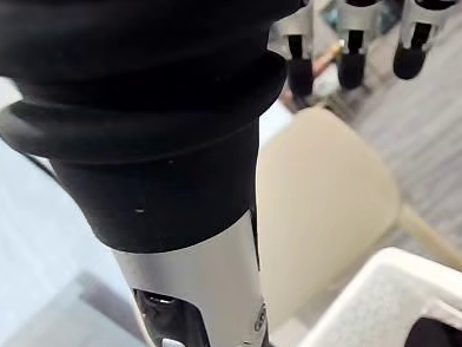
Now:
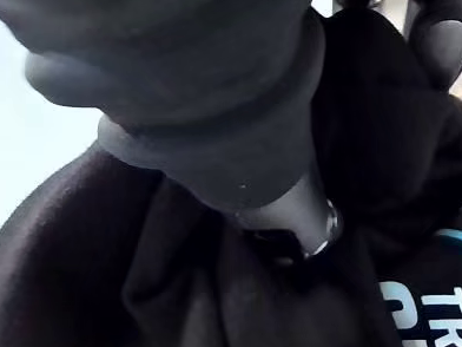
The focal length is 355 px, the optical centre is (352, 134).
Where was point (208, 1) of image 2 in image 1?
on the gripper
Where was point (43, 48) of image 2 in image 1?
on the gripper
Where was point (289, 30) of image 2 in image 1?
on the gripper
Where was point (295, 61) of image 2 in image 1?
on the gripper
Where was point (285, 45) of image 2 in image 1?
on the gripper
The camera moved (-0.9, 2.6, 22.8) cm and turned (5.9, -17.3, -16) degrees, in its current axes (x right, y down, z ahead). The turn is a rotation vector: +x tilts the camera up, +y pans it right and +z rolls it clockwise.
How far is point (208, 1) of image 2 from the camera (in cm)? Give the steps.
Match in image 1: it moves with the camera, so can't triangulate
Depth by eye ≈ 4.9 cm
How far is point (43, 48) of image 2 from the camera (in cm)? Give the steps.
Match in image 1: it moves with the camera, so can't triangulate
Depth by eye ≈ 5.0 cm
